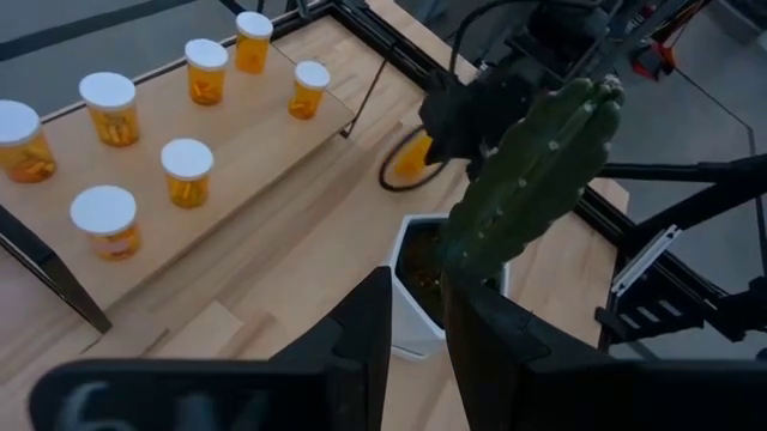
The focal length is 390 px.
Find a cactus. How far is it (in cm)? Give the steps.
Position in the image: (544, 165)
Opposite edges: (498, 151), (574, 205)
Size in pixels = √((574 − 498)² + (205 − 151)²) = 93 px
True size ≈ 6.5 cm
Distance from the camera = focal length × true size / size in pixels = 390 × 6.5 / 93 = 27.3 cm
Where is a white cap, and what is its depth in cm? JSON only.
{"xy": [102, 210], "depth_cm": 31.4}
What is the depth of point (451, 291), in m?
0.095
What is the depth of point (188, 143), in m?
0.374
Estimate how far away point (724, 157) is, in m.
3.127
